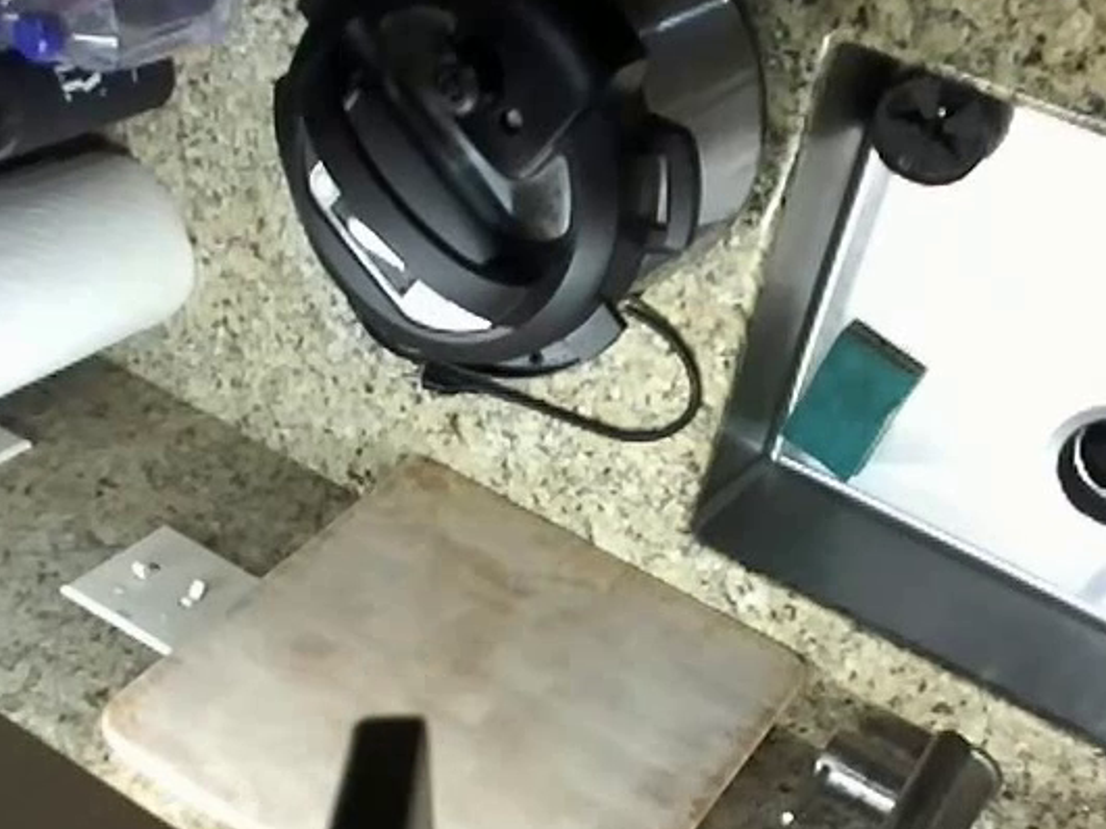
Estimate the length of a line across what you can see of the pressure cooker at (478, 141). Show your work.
Physical size ~ 27.5 cm
Endpoints: (276, 132), (756, 155)
Size in pixels = sqrt((756 - 276)**2 + (155 - 132)**2) = 481 px
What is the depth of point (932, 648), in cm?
112.0
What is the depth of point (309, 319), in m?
1.26
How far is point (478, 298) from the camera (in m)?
0.80
